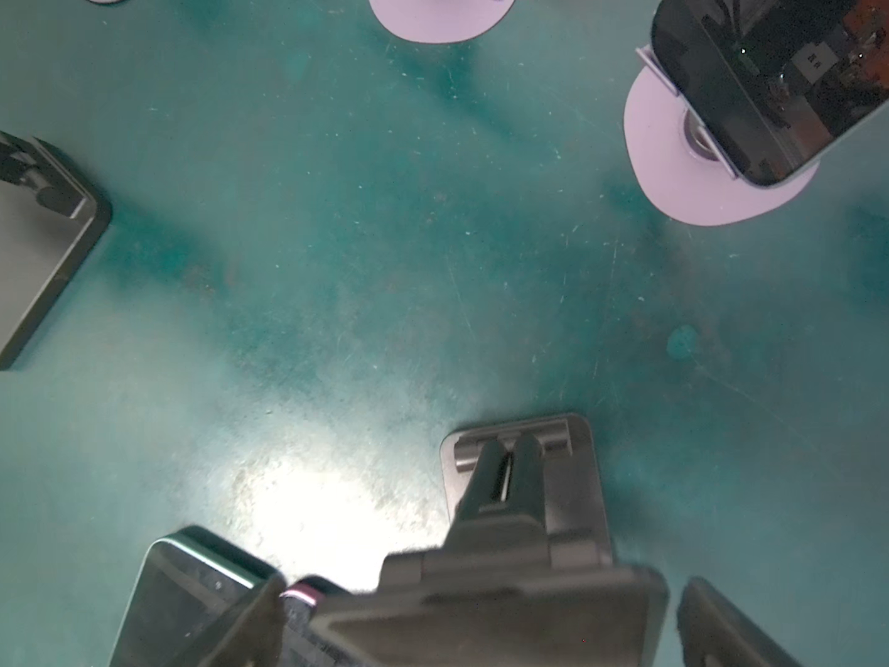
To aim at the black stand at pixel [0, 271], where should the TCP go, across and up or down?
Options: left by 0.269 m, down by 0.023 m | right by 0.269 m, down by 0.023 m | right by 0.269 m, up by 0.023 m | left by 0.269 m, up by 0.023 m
left by 0.269 m, up by 0.023 m
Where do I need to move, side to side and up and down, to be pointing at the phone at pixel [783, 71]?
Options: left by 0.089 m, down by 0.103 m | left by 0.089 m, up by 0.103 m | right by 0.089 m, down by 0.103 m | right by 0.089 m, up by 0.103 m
right by 0.089 m, up by 0.103 m
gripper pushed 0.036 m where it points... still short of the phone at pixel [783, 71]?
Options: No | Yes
Yes
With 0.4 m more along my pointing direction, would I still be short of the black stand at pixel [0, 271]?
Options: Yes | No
No
